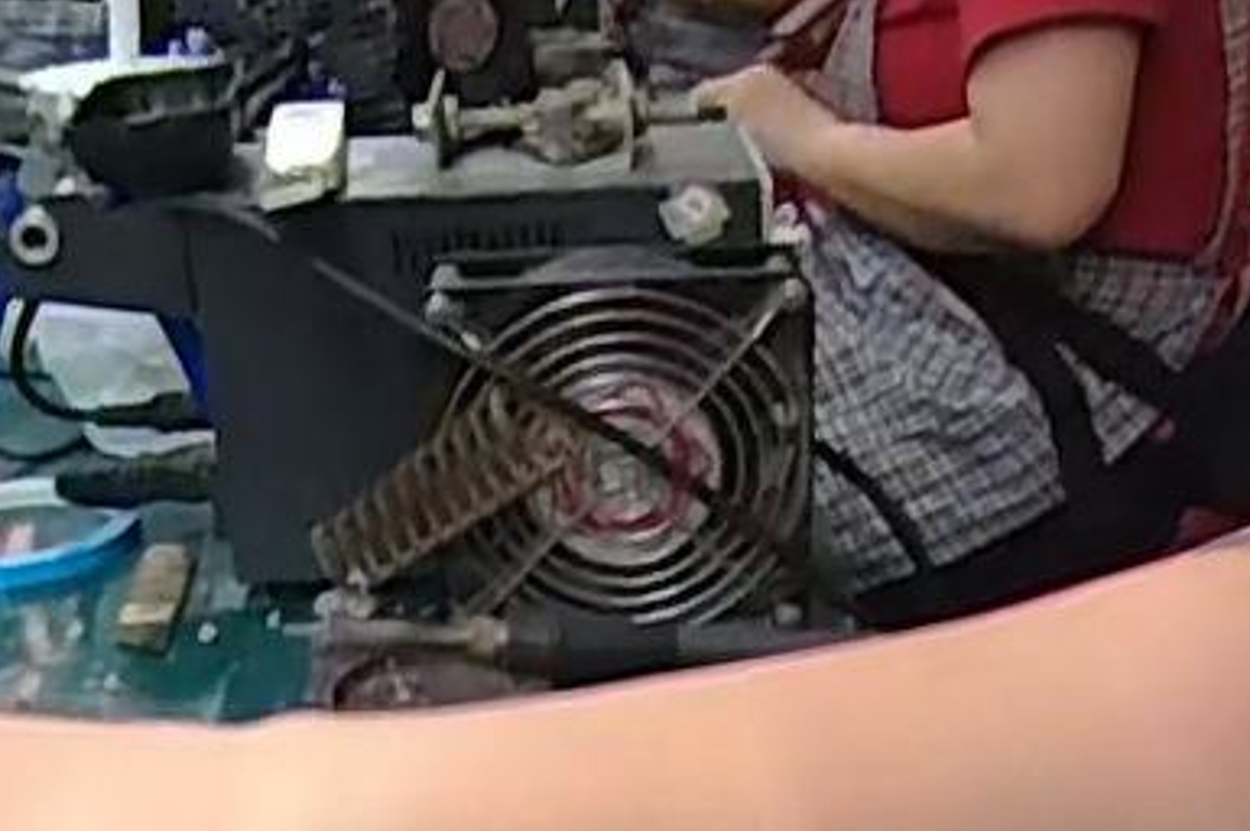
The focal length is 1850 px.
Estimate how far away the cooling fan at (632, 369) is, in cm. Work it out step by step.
Endpoints: (430, 314), (807, 314)
Real size ≈ 11.9 cm
Apparent size = 807 - 430 = 377 px
Depth = focal length × real size / apparent size = 1850 × 11.9 / 377 = 58.4 cm
